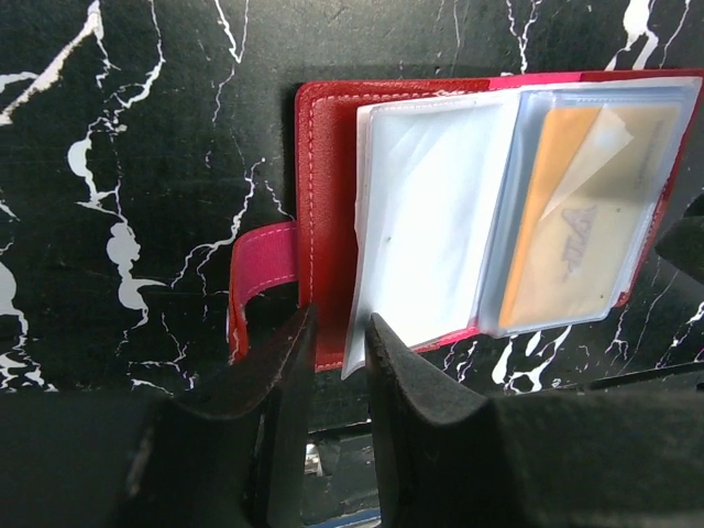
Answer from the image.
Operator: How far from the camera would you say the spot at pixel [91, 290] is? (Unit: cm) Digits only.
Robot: 12.5
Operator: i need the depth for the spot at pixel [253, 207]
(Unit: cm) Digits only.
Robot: 13.0
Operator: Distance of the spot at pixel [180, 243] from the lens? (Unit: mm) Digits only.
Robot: 128
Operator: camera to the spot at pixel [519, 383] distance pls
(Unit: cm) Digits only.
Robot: 22.2
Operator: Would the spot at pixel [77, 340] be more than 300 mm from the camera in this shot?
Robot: No
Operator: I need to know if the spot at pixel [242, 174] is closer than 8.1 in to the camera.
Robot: Yes
